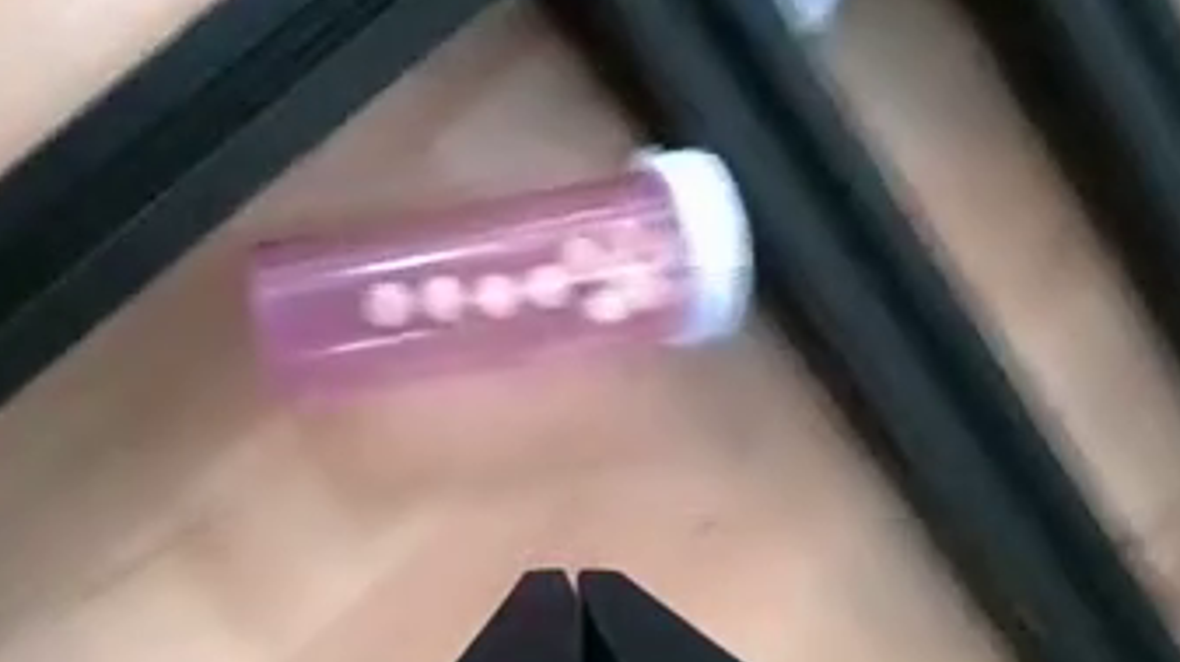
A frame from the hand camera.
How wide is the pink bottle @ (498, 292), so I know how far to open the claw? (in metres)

It measures about 0.022m.

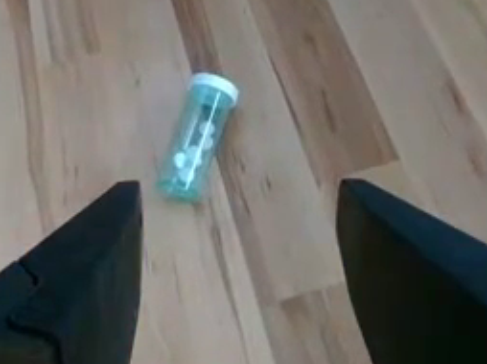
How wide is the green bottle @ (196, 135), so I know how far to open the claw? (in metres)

It measures about 0.024m.

